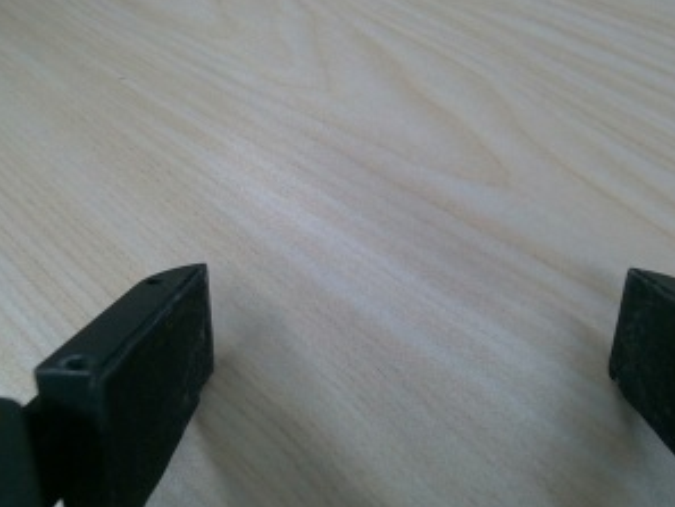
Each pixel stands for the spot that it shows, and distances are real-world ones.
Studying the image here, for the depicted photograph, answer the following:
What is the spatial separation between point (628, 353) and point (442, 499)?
0.139 feet

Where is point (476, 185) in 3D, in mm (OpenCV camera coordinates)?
(35, -17, 123)

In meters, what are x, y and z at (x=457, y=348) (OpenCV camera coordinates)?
(0.025, 0.020, 0.103)

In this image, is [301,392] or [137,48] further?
[137,48]

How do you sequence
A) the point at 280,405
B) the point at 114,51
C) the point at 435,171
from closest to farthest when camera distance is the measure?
the point at 280,405, the point at 435,171, the point at 114,51

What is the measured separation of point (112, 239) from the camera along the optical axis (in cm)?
11.9

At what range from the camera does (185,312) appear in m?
0.08

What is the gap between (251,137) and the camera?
0.13 m

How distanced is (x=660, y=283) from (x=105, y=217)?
0.12 meters

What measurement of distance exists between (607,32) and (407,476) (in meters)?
0.14

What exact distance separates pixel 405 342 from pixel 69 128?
0.11m

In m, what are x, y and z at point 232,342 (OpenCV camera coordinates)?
(-0.022, 0.019, 0.106)

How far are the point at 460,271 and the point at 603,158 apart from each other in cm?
5.3

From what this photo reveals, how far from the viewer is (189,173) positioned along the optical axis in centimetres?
12.8

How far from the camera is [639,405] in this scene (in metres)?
0.08

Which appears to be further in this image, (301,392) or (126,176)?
(126,176)

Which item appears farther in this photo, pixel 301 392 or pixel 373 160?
pixel 373 160

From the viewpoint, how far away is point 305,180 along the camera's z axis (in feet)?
0.41

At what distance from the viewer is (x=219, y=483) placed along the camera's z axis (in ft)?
0.30

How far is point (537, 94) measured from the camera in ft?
0.45

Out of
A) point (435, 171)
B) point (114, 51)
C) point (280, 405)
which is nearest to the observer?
point (280, 405)

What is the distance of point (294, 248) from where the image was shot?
0.12 meters

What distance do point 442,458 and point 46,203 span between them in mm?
110
